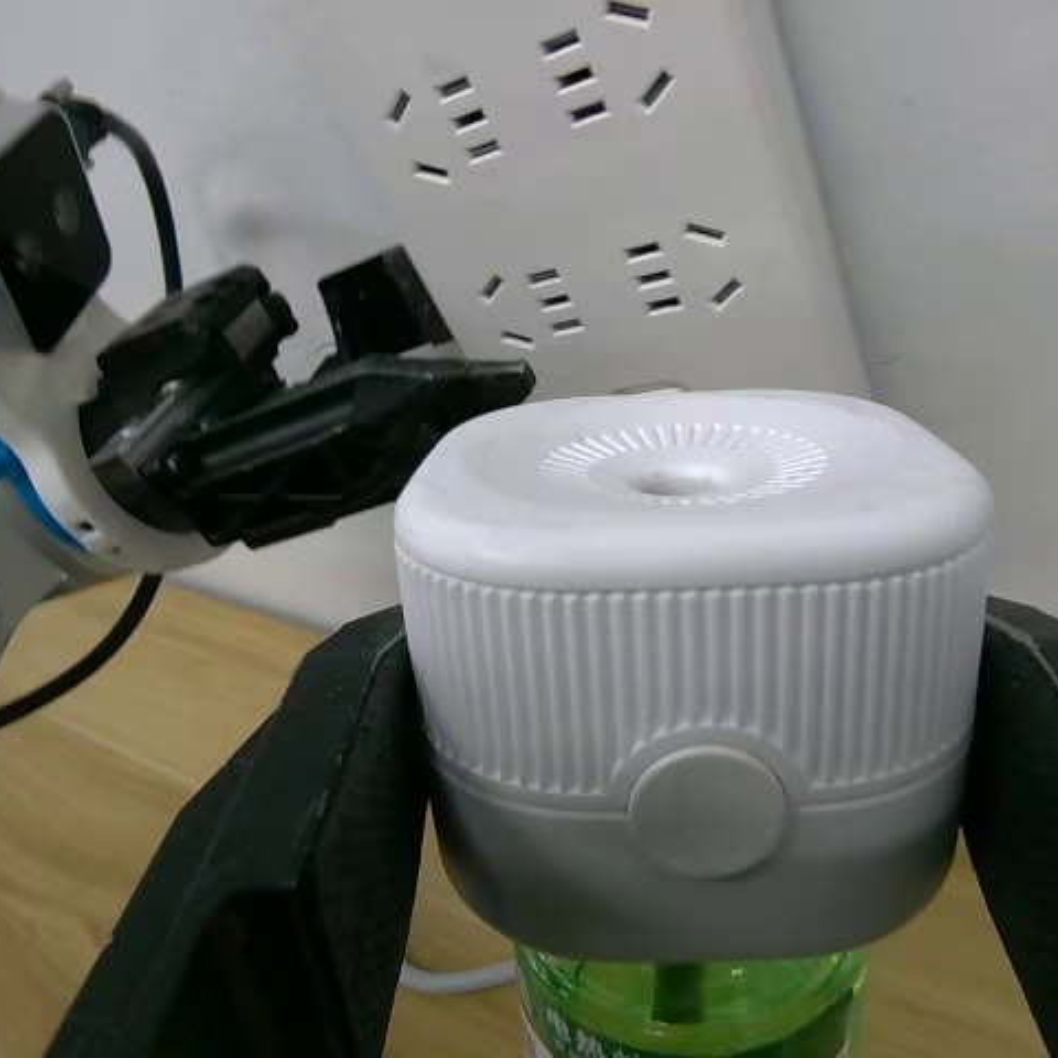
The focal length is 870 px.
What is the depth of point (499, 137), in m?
0.181
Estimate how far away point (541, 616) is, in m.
0.068
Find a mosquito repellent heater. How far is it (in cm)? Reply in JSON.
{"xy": [693, 662], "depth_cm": 6.7}
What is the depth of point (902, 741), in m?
0.072
